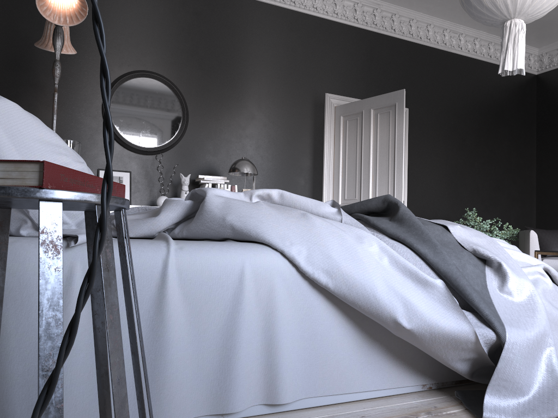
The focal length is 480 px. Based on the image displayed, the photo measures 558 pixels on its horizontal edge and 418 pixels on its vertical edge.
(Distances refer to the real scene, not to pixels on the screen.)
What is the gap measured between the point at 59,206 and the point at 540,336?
5.42 feet

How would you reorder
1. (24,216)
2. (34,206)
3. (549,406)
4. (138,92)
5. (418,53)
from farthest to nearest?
(418,53), (138,92), (549,406), (24,216), (34,206)

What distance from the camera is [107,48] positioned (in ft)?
16.8

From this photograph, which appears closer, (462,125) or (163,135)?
(163,135)

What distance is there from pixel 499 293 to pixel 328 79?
16.3 ft

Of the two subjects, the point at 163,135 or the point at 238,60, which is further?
the point at 238,60

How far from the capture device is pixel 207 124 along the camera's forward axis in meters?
5.60

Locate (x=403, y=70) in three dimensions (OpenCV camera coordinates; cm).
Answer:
(178, -213, 693)

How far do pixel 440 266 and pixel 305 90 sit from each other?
4.77 meters

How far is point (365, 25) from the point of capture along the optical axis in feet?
21.7

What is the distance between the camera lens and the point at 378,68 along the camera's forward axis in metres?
6.73

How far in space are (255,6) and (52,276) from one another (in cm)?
579

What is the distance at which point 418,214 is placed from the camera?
6.98 metres

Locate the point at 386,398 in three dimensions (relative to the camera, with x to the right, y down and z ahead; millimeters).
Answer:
(413, 691, 1853)

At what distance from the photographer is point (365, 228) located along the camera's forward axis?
1.95m

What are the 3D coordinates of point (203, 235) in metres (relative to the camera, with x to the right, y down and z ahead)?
(-0.29, 0.06, 1.83)

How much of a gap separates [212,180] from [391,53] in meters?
3.42

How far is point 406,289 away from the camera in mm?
1711

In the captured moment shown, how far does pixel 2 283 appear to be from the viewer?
111cm

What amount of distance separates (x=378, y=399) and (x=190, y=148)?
4193 mm

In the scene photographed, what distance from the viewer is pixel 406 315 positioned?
5.50 feet

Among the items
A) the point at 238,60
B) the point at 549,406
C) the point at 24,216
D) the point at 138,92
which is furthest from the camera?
the point at 238,60

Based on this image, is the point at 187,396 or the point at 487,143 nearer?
the point at 187,396
